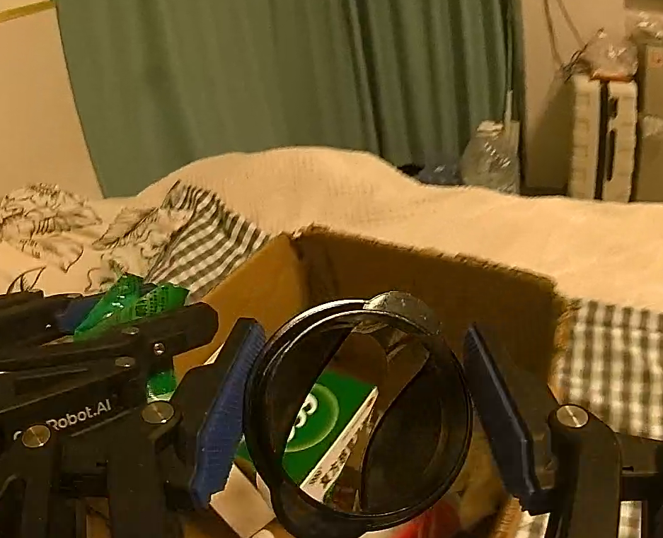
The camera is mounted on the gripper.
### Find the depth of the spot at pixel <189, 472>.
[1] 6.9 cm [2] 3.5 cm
1

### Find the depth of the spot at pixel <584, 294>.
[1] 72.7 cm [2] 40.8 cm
2

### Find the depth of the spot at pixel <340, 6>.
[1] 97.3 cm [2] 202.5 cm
2

